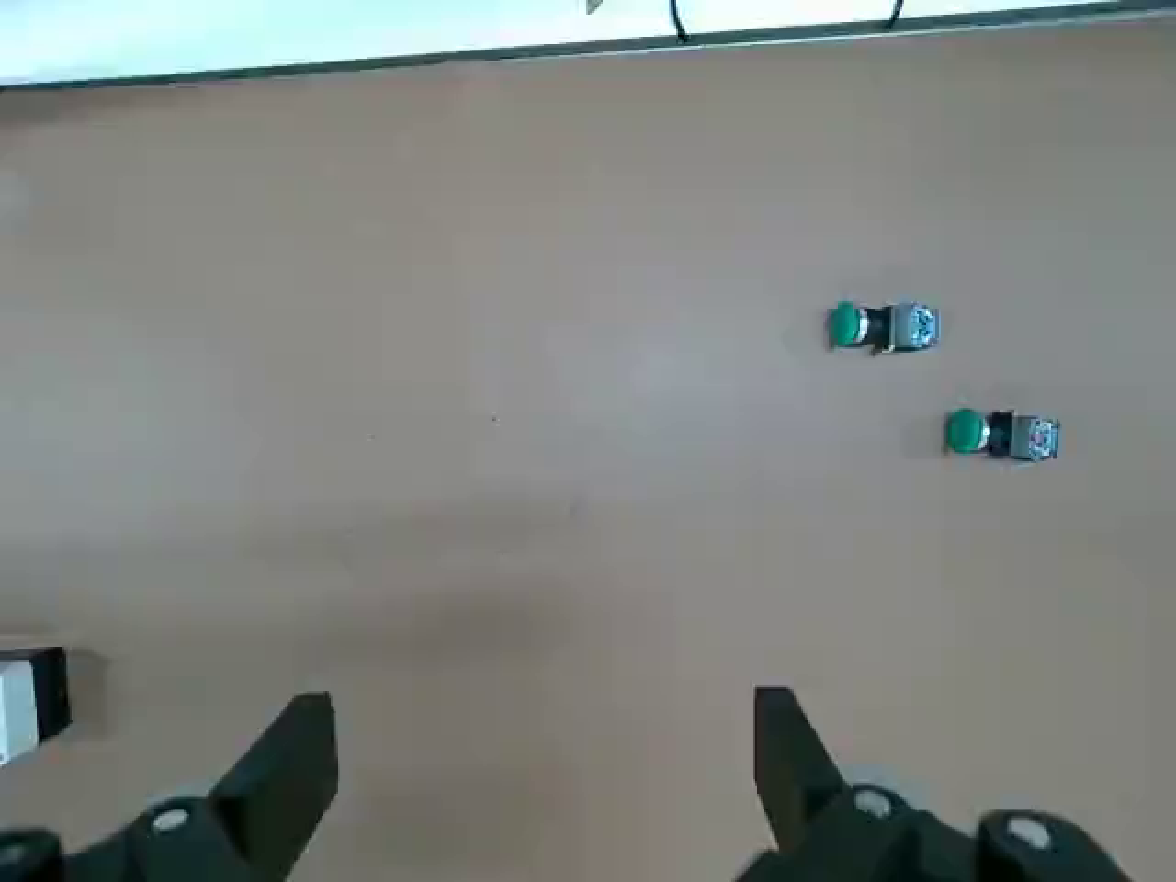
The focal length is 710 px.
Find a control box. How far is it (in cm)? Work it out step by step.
Location: (28, 699)
Edge pixels: (35, 649), (35, 748)
Size in the image = 748 − 649 = 99 px
Real size ≈ 7.7 cm
Depth = focal length × real size ÷ size in the image = 710 × 7.7 ÷ 99 = 55.2 cm
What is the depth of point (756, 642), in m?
0.603
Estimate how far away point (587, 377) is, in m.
0.598
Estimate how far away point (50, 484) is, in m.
0.595
